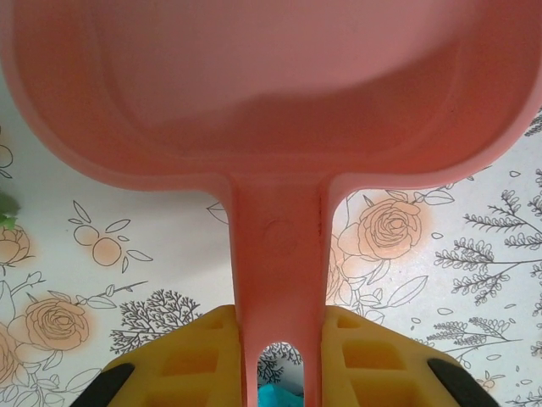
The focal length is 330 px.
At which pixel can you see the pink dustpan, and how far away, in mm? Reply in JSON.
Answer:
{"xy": [271, 102], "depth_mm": 111}

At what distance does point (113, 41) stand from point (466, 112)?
113mm

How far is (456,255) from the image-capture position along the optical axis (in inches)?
5.42

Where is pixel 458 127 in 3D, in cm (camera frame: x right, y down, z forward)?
(5.5, -2.3, 9.7)

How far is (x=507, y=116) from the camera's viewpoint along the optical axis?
0.082m

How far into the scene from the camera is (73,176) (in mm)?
124

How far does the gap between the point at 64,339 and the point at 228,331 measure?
0.111 meters

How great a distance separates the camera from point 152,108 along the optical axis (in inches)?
4.40

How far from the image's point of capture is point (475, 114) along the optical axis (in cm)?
9.3

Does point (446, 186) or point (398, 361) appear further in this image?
point (446, 186)

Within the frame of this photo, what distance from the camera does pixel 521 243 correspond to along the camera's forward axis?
0.449ft

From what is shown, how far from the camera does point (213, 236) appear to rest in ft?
0.434

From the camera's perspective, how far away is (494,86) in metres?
0.090

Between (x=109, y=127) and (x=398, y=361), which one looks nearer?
(x=398, y=361)

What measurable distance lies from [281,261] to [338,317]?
0.020 meters

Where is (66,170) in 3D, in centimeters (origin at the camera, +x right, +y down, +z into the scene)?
(-7.8, -1.2, 12.3)

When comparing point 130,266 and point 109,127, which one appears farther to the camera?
point 130,266
